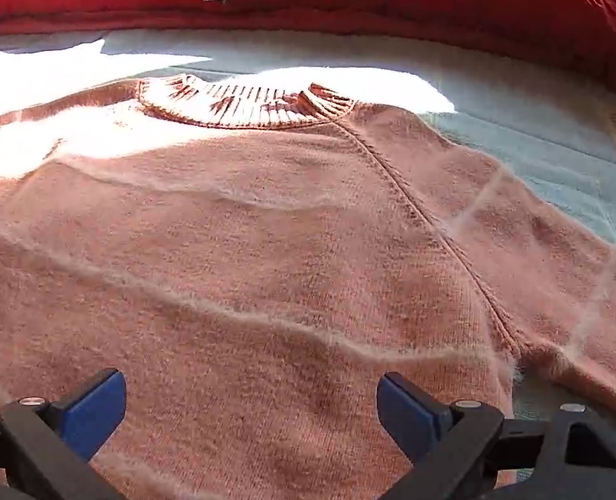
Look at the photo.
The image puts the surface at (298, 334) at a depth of 21.9 cm.
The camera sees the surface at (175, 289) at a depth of 23.7 cm.
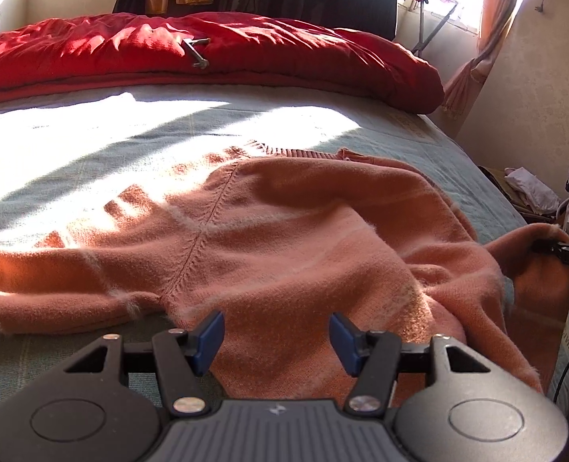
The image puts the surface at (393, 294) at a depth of 17.1 cm.
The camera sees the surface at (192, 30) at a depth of 65.5 cm.
